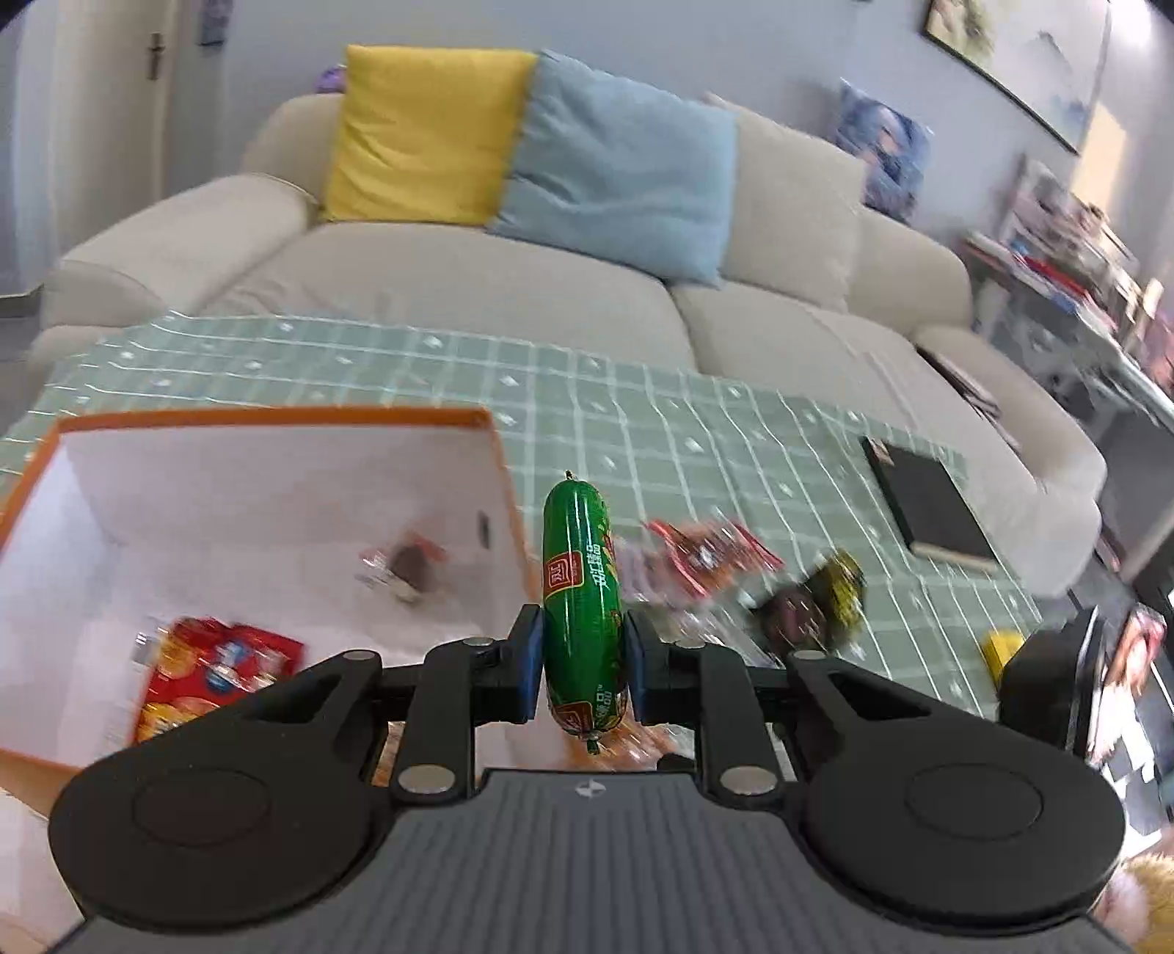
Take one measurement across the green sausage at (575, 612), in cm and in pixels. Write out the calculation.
Real size: about 2.0 cm
Edge pixels: (545, 614), (624, 611)
Apparent size = sqrt((624 - 545)^2 + (614 - 611)^2) = 79 px
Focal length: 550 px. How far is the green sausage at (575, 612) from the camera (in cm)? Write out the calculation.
Distance = focal length * real size / apparent size = 550 * 2.0 / 79 = 13.9 cm
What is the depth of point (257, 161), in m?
0.900
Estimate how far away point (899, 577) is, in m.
0.458
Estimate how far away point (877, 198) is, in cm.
115.6
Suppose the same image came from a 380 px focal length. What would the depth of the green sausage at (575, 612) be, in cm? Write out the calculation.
Distance = focal length * real size / apparent size = 380 * 2.0 / 79 = 9.6 cm
